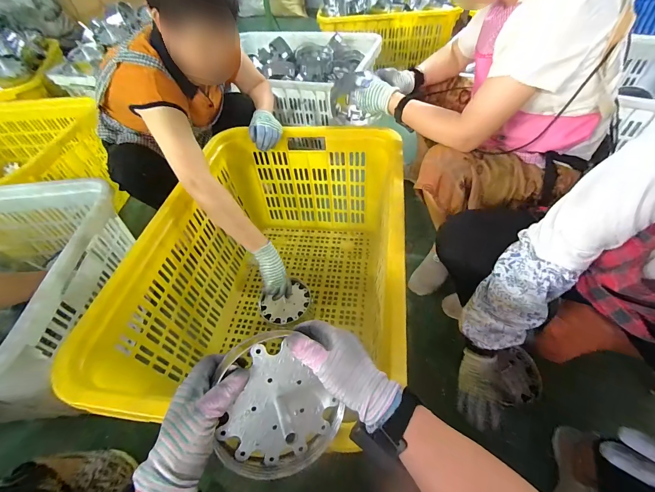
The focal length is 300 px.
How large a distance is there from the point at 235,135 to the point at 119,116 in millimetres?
329

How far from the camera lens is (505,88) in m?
0.603

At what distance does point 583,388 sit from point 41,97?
2.515 meters

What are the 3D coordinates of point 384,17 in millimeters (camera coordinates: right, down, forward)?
(322, -1292, 1684)

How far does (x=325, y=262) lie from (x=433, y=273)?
1.241 ft

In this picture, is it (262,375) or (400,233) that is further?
(400,233)

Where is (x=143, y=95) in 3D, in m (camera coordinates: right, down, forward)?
(-0.440, -0.360, 0.711)

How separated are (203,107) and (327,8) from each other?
1.402 meters

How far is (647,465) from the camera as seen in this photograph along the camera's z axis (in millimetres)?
274

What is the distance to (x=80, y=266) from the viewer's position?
742mm

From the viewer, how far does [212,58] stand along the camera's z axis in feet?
2.325

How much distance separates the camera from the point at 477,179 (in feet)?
2.355

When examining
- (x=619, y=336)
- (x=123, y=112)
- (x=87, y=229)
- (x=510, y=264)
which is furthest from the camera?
(x=123, y=112)

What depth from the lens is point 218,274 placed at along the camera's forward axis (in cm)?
96.0

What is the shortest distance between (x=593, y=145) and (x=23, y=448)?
1704 mm

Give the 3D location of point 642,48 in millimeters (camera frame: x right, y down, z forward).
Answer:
(1299, -815, 1229)

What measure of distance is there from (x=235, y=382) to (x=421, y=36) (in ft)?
7.031

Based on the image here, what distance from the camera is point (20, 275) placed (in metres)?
0.795

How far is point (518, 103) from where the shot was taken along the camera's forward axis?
63.3cm

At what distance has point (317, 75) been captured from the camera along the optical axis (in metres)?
1.377

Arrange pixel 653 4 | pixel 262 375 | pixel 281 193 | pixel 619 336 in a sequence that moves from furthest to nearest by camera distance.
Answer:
pixel 653 4 > pixel 281 193 > pixel 619 336 > pixel 262 375

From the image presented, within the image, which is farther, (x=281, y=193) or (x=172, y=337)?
(x=281, y=193)

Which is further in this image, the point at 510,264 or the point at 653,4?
the point at 653,4
